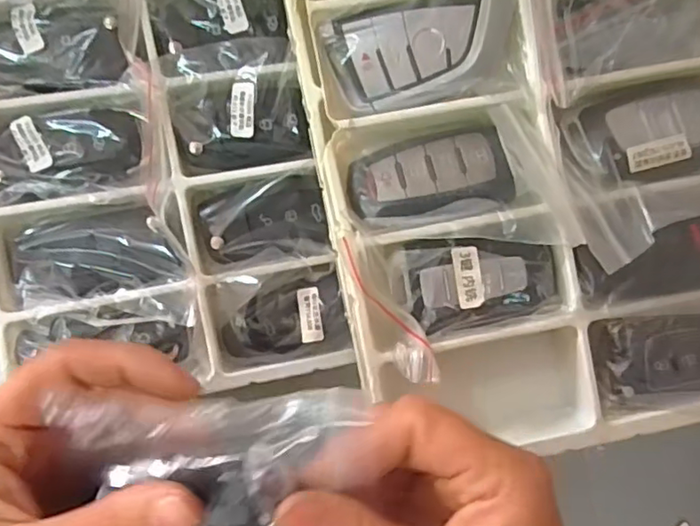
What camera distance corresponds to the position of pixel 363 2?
236 mm

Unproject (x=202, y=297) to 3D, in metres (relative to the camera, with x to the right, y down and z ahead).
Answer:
(-0.067, 0.016, 0.277)

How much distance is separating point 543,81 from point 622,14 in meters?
0.042

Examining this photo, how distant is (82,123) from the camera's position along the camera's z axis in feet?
0.895

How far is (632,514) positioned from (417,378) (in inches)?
48.45

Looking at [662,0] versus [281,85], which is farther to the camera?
[281,85]

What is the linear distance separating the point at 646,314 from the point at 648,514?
1.217 metres

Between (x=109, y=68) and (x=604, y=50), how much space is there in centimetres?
21.0

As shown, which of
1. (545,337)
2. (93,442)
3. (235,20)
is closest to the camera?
(93,442)

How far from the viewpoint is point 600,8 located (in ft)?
0.766

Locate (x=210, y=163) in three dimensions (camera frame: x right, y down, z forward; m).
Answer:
(-0.065, -0.047, 0.289)

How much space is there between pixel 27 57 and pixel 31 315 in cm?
11.3

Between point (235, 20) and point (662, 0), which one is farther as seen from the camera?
point (235, 20)

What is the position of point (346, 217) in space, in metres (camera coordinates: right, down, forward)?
(-0.001, -0.018, 0.234)

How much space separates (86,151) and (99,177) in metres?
0.012

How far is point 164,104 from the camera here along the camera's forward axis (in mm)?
279

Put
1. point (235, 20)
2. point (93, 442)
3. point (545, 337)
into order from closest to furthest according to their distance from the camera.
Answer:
point (93, 442) < point (545, 337) < point (235, 20)

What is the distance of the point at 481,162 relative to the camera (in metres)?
0.235

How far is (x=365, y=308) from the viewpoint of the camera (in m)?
0.232

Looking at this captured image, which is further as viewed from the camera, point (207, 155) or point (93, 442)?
point (207, 155)

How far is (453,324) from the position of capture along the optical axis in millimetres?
238

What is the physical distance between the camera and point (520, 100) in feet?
0.768

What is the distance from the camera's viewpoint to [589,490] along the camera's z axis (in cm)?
120.5
